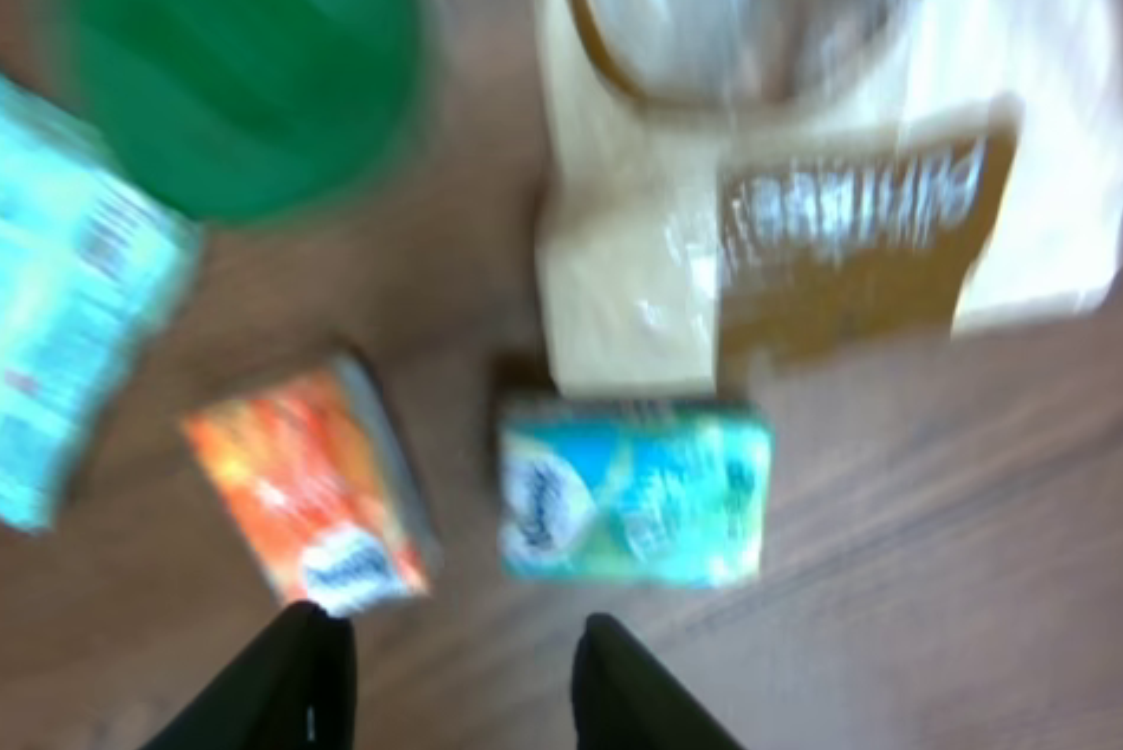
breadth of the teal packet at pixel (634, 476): 5 centimeters
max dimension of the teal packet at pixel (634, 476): 7 centimeters
